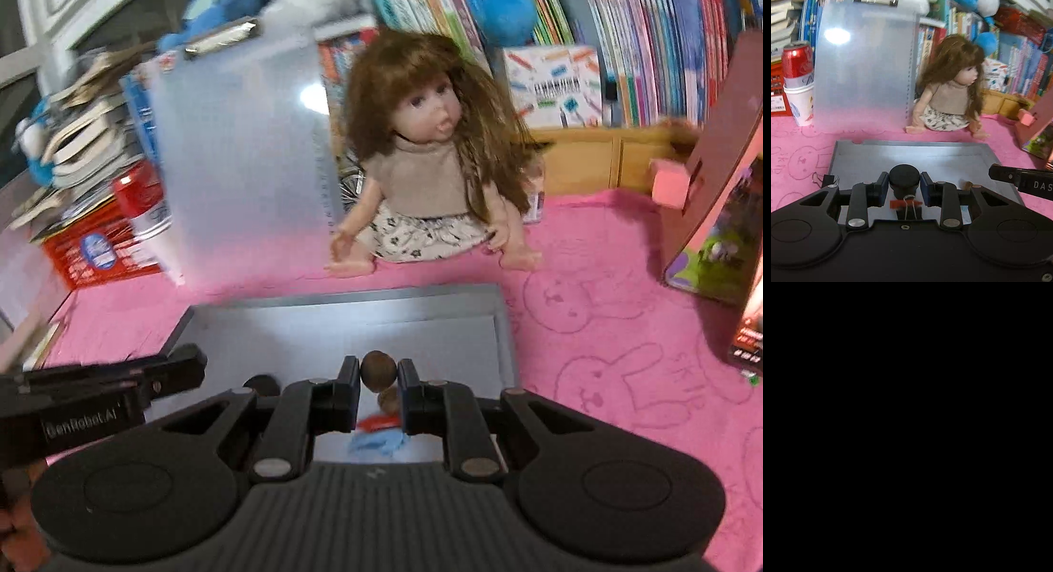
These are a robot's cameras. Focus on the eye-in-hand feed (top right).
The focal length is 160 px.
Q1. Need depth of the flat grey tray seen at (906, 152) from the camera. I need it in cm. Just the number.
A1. 28.5

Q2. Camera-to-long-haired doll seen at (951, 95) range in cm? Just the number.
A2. 35.8

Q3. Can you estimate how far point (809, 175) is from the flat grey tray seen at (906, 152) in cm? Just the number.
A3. 17.3

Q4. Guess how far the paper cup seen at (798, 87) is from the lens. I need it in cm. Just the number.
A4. 24.1

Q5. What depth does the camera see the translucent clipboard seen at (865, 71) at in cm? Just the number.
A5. 30.4

